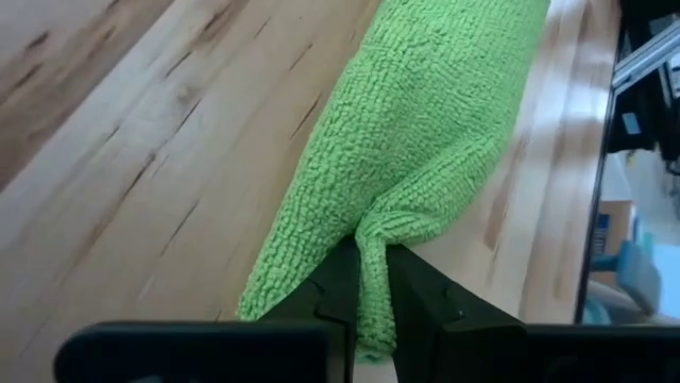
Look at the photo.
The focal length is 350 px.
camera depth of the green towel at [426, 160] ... 0.119 m
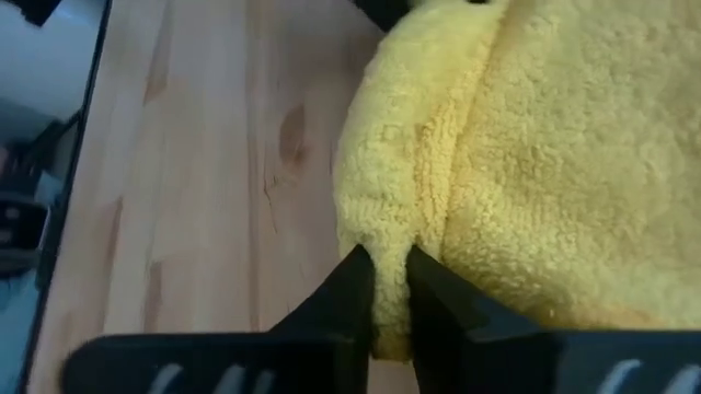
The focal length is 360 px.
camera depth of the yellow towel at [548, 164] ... 0.103 m
